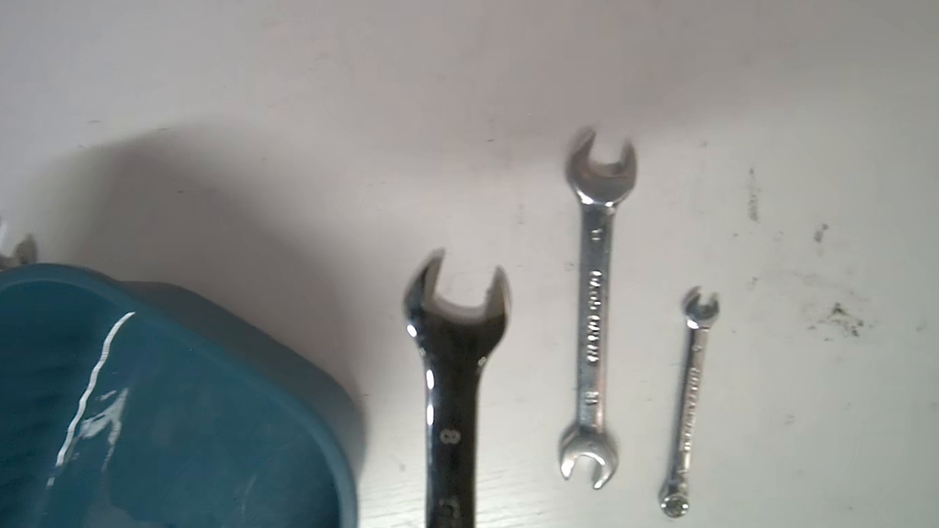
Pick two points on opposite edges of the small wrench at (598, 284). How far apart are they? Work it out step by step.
Physical span: about 14.2 cm
Edge pixels: (594, 487), (601, 164)
Apparent span = sqrt((601 - 594)^2 + (487 - 164)^2) = 323 px
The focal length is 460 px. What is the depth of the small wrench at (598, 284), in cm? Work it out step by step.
Depth = focal length * physical span / apparent span = 460 * 14.2 / 323 = 20.2 cm
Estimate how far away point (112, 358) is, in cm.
22.6
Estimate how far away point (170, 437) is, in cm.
22.9
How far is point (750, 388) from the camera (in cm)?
21.5
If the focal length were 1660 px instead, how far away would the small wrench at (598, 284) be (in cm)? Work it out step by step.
Depth = focal length * physical span / apparent span = 1660 * 14.2 / 323 = 73.0 cm
